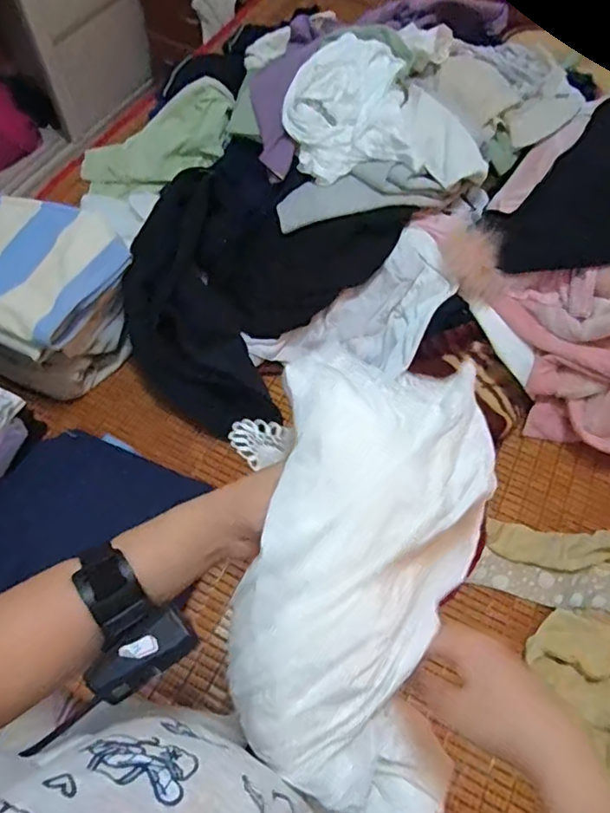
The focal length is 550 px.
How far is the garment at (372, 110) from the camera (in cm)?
98.4
